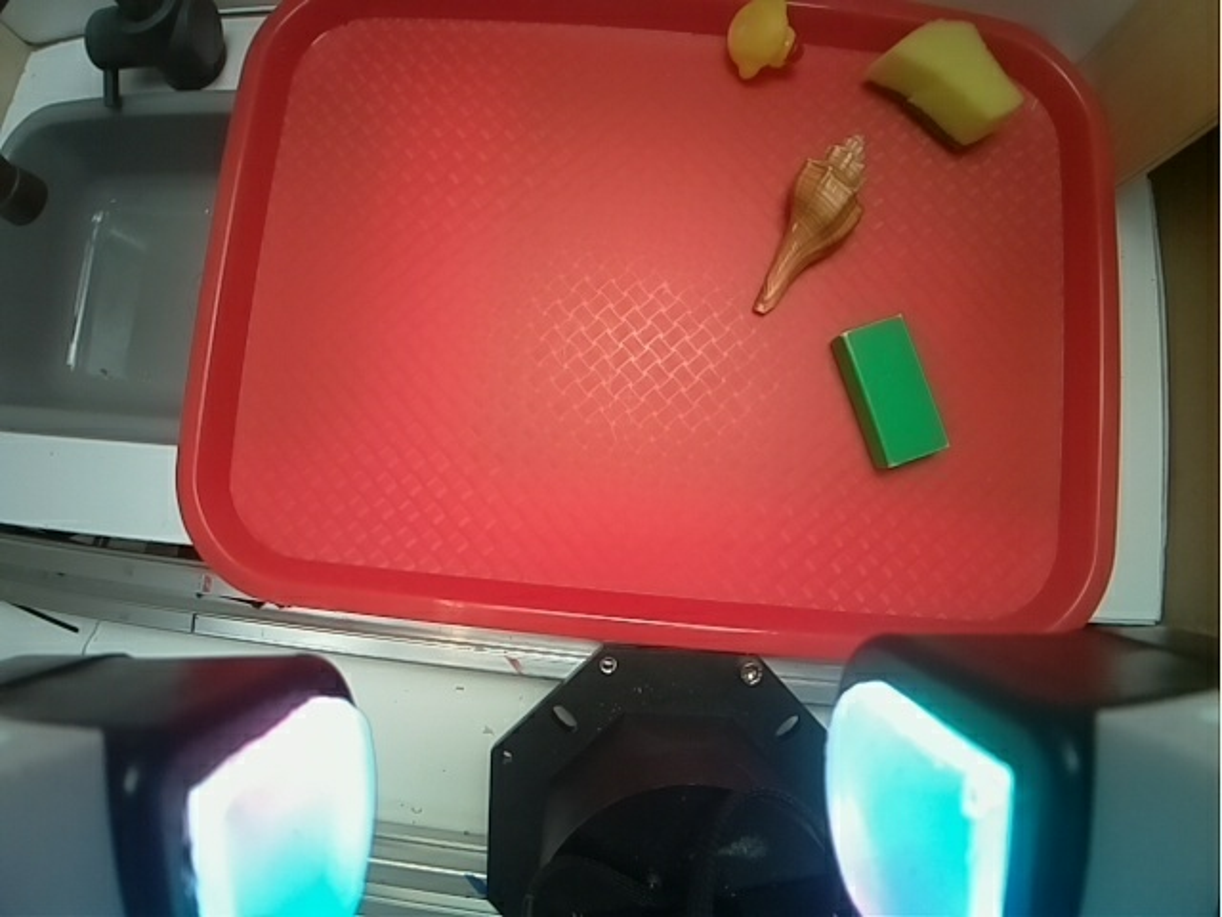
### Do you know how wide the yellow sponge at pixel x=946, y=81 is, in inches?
About 1.6 in, judging by the image.

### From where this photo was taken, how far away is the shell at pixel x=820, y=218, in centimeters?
It's roughly 26.3 cm from the lens.

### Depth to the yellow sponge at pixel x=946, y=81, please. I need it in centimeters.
About 26.4 cm from the camera.

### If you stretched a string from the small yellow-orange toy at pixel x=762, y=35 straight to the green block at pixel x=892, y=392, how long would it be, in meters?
roughly 0.170 m

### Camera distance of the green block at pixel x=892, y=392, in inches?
About 10.5 in.

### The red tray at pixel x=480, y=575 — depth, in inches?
Depth: 11.0 in.

